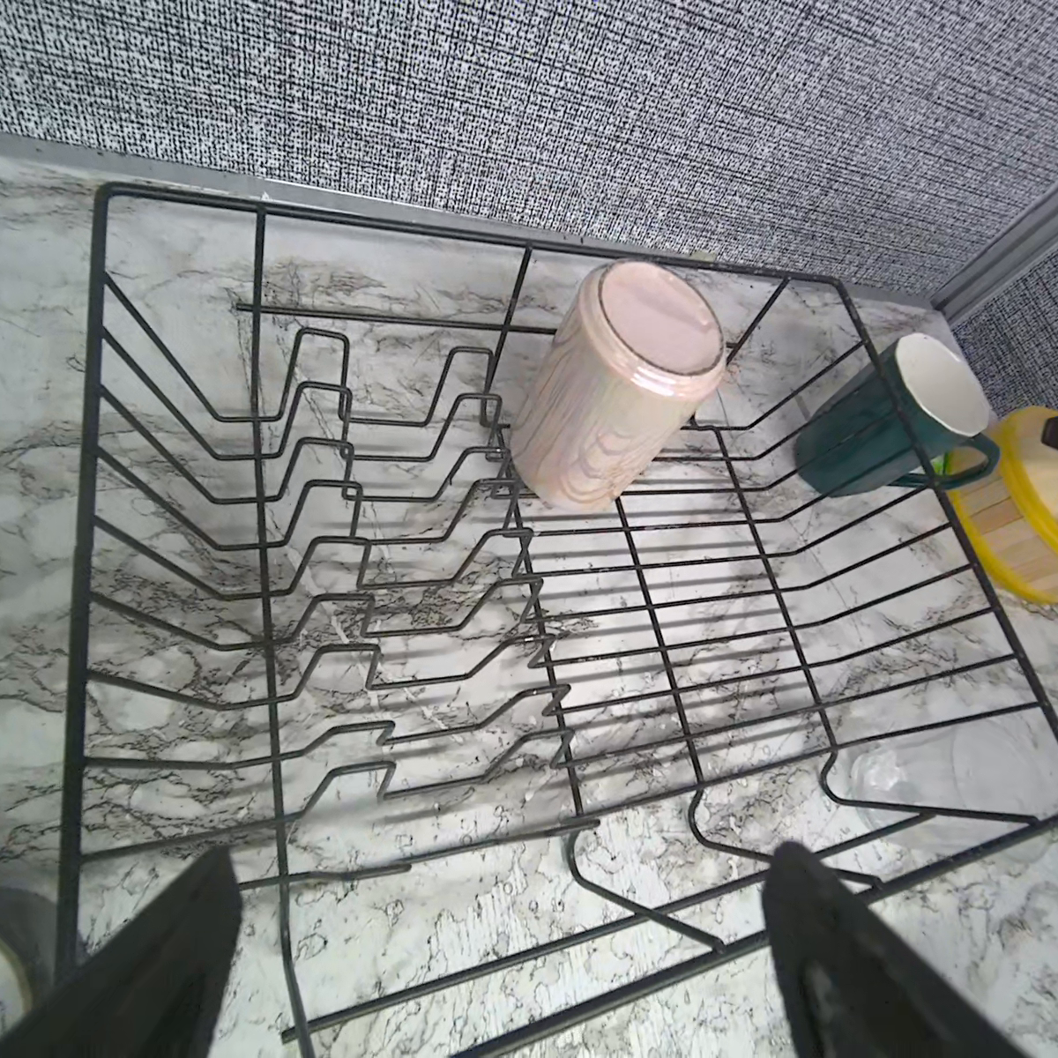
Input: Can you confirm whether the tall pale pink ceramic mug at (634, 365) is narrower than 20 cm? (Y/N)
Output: Y
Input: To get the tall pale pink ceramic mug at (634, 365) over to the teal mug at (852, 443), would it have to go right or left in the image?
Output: right
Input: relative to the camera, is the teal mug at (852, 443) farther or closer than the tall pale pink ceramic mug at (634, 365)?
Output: farther
